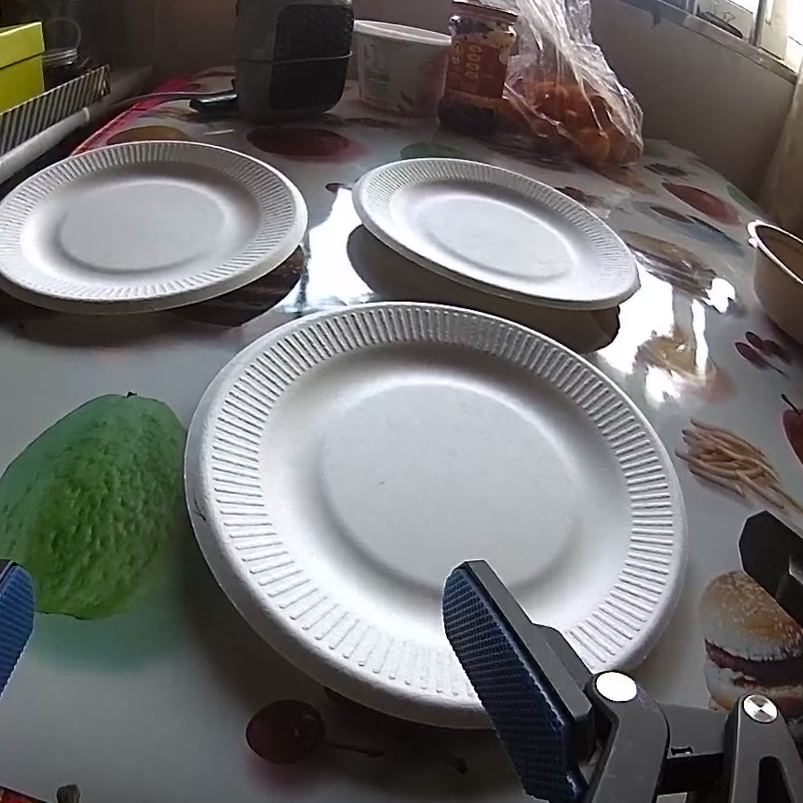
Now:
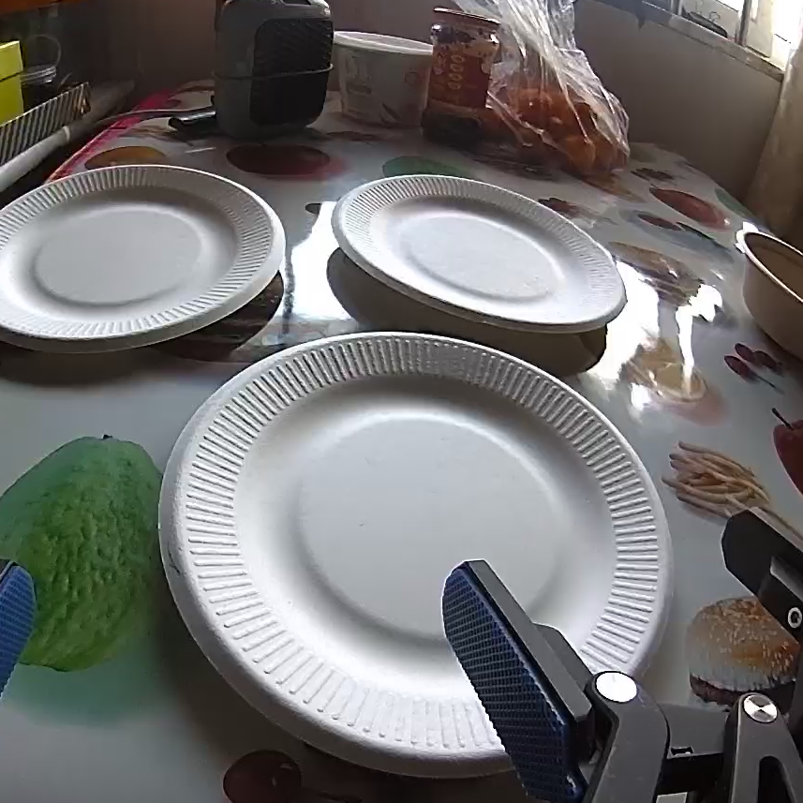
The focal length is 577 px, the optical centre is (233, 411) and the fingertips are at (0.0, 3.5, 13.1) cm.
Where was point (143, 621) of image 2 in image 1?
[166, 570]
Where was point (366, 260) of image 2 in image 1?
[386, 235]
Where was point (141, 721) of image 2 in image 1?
[162, 668]
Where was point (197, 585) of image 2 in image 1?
[223, 532]
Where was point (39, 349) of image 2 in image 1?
[64, 311]
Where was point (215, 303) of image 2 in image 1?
[239, 270]
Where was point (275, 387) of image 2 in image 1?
[298, 349]
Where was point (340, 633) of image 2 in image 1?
[364, 585]
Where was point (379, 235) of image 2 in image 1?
[399, 213]
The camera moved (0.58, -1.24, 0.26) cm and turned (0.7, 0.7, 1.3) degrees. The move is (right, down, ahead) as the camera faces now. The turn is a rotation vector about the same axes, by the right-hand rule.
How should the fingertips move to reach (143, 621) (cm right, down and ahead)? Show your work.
In image 1: (166, 570)
Lens distortion: too large to triangulate
Depth by eye ≈ 15.9 cm
Right of the camera ≈ -2.6 cm
Down from the camera ≈ 6.1 cm
From the fingertips = (right, down, depth) − fingertips = (-2.6, 6.1, 15.9) − (0.0, 3.5, 13.1) = (-2.6, 2.6, 2.8) cm
Between the fingers? no
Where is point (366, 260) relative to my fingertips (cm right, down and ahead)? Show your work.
In image 1: (386, 235)
Lens distortion: too large to triangulate
Depth by eye ≈ 27.0 cm
Right of the camera ≈ 6.5 cm
Down from the camera ≈ -7.4 cm
From the fingertips = (right, down, depth) − fingertips = (6.5, -7.4, 27.0) − (0.0, 3.5, 13.1) = (6.5, -10.9, 13.9) cm
Between the fingers? no
